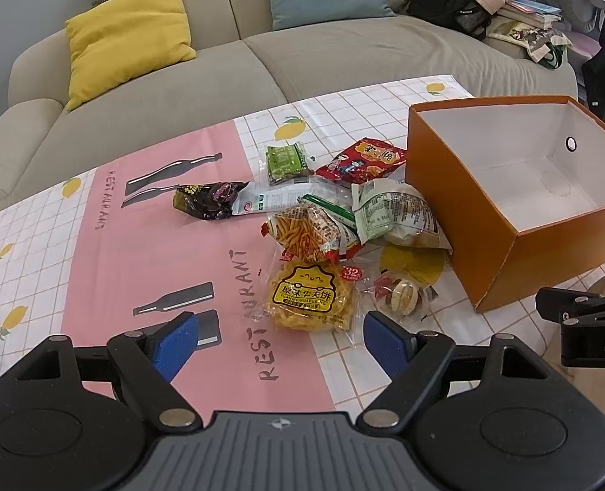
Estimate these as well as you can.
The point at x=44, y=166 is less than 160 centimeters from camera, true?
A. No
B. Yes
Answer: B
